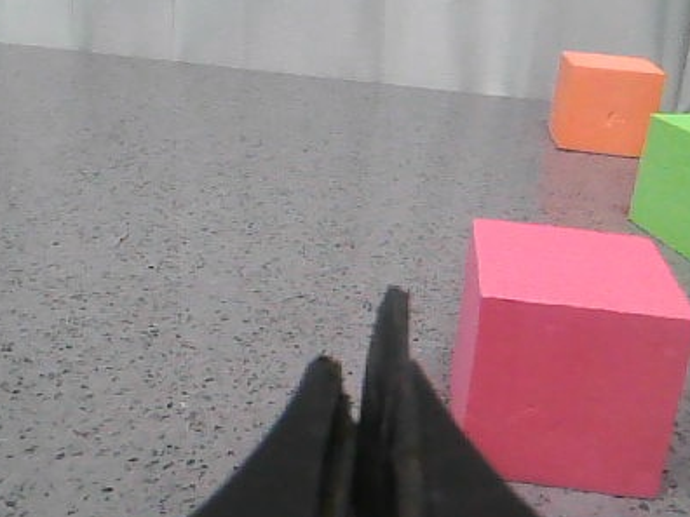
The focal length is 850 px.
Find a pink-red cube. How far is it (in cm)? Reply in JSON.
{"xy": [570, 352], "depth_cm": 24.0}
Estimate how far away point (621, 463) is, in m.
0.25
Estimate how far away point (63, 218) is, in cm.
41.0
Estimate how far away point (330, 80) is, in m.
0.75
